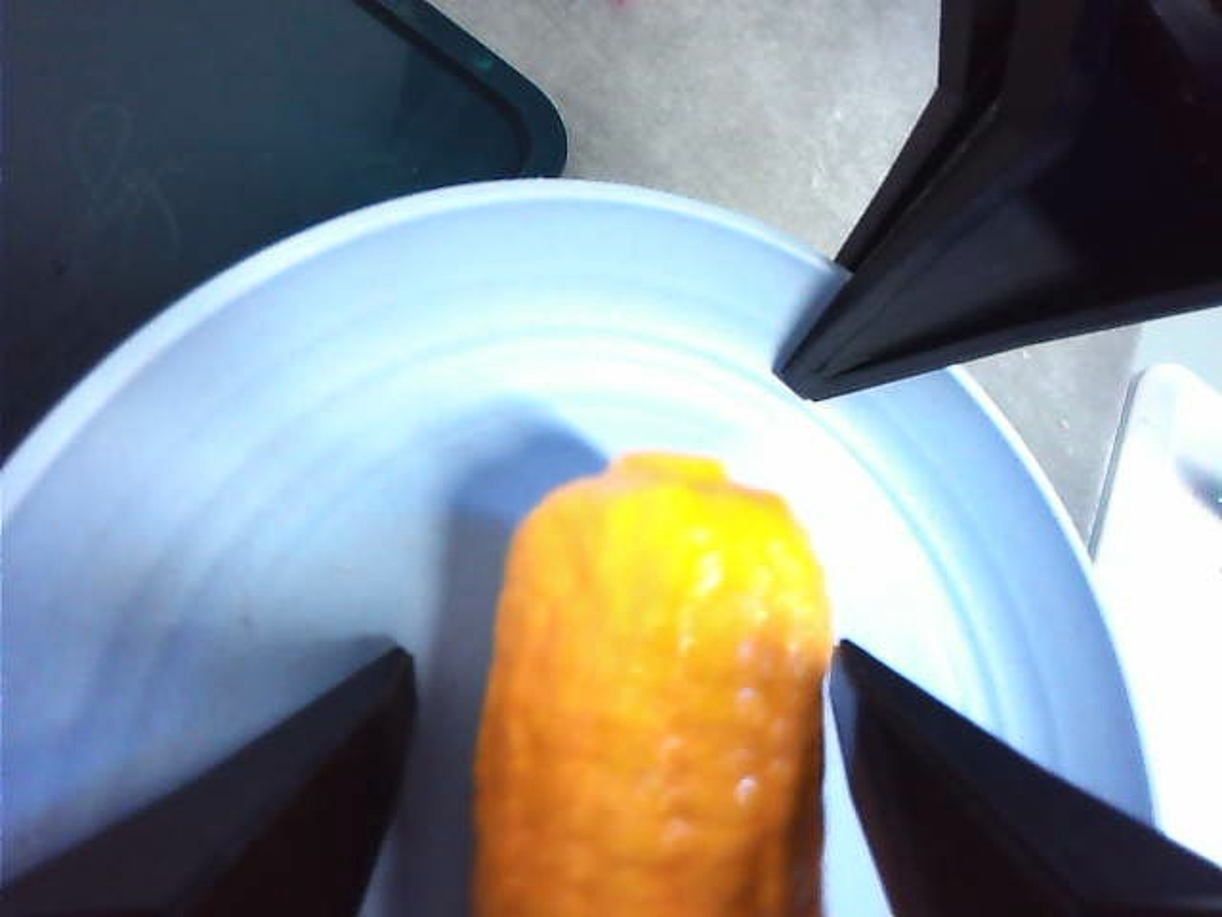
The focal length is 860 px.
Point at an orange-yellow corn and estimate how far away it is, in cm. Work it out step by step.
Location: (650, 709)
Opposite edges: (489, 683), (819, 689)
Span in pixels = √((819 - 489)² + (689 - 683)²) = 330 px
Physical span ≈ 4.2 cm
Distance = focal length · physical span / span in pixels = 860 · 4.2 / 330 = 10.9 cm
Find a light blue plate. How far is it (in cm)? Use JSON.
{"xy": [251, 480], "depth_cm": 11.8}
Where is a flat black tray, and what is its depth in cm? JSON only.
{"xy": [193, 155], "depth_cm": 24.2}
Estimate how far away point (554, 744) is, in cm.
10.1
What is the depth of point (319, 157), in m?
0.256
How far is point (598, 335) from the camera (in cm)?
14.3
